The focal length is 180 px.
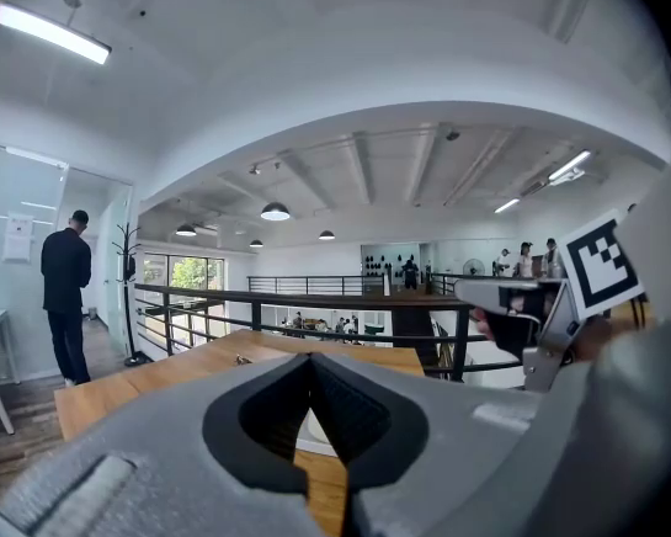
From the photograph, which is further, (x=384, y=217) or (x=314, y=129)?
(x=384, y=217)

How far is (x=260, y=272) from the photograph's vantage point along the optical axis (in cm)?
805.7

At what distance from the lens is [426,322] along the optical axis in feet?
19.096

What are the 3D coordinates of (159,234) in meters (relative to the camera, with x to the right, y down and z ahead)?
(-5.089, -0.965, 3.984)

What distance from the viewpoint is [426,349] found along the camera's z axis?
4.834 meters

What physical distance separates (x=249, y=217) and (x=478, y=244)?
8453 mm

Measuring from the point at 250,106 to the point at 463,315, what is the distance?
92.39 inches

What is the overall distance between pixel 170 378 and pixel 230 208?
645.1 centimetres

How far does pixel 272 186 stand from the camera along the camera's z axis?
4.820 meters

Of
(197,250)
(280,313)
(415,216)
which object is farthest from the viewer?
(280,313)

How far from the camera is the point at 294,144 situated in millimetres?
1319

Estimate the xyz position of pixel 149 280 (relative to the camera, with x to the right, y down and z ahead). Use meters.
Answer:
(-5.815, 0.434, 4.209)

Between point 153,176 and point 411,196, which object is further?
point 411,196

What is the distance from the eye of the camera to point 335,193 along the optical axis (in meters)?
5.730

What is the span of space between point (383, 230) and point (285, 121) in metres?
6.107

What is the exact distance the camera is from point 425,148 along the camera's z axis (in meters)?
3.217

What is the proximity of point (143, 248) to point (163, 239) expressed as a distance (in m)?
0.641

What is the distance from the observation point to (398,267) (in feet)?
24.834

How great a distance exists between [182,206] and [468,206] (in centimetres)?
970.5

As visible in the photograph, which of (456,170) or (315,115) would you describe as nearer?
(315,115)

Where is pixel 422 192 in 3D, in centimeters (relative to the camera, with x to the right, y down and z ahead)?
(286.6, -241.0, 556.9)

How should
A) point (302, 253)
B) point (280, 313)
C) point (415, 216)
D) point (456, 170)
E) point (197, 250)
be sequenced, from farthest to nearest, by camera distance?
point (280, 313)
point (302, 253)
point (415, 216)
point (197, 250)
point (456, 170)

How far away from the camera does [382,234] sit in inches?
270.25
